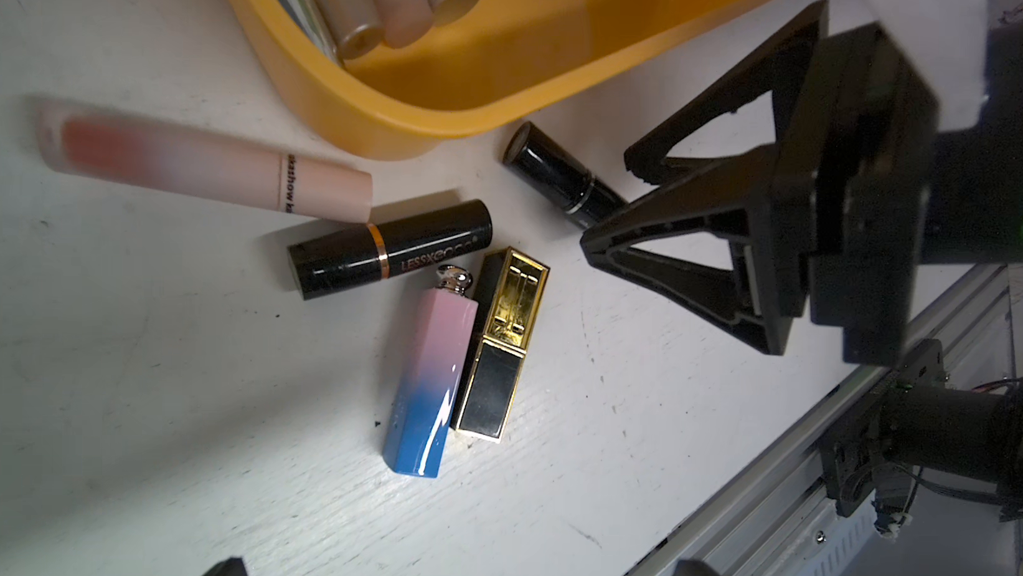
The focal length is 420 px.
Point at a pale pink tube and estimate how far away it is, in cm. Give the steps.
Location: (92, 143)
Endpoints: (198, 196), (210, 133)
Size in pixels = √((210 - 198)² + (196 - 133)²) = 64 px
Physical size ≈ 1.9 cm
Distance = focal length · physical size / size in pixels = 420 · 1.9 / 64 = 12.5 cm
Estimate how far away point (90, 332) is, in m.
0.133
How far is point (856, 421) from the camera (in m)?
0.334
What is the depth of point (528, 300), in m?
0.179
